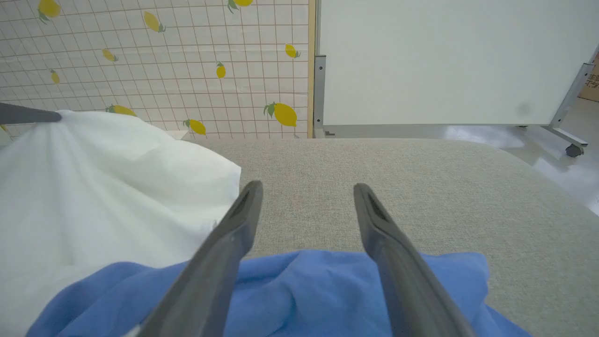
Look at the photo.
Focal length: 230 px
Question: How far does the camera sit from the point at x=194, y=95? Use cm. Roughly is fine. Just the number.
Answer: 80

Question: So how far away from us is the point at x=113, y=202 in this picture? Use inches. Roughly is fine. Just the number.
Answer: 8

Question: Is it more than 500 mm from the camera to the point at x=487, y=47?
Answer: Yes.

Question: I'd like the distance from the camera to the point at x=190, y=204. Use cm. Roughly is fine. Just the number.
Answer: 23

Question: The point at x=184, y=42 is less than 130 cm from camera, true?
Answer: Yes.

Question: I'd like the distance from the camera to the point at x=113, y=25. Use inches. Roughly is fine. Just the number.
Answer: 26

